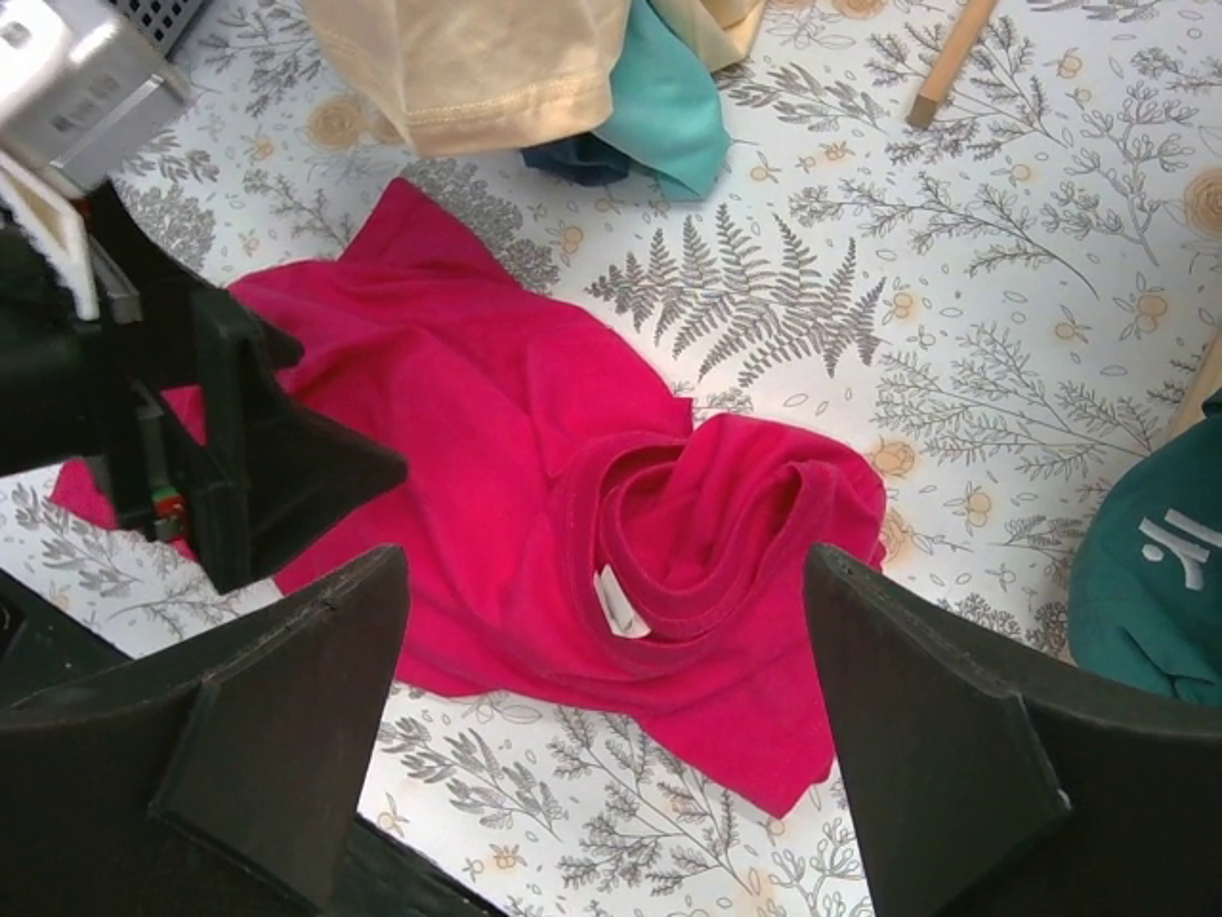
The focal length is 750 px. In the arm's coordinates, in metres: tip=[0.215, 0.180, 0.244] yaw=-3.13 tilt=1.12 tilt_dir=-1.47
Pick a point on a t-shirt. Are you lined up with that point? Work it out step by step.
T-shirt: pixel (604, 549)
Going straight down, the gripper lands at: (675, 606)
Offset right in the picture ≈ -0.030 m
Offset up in the picture ≈ 0.024 m
Picture right, in the arm's axes = (cos(yaw), sin(yaw)) = (cos(-3.13), sin(-3.13)) = (-1.000, -0.012)
Picture up, in the arm's axes = (-sin(yaw), cos(yaw)) = (0.012, -1.000)
Move = offset right × picture right + offset up × picture up = -0.030 × (-1.000, -0.012) + 0.024 × (0.012, -1.000) = (0.030, -0.024) m
Goal = tip + move = (0.215, 0.180) + (0.030, -0.024) = (0.245, 0.156) m
Distance to move = √(0.030² + (-0.024)²) = 0.038 m
Lined up (within 0.02 m)? 0.038 ≥ 0.02, so no
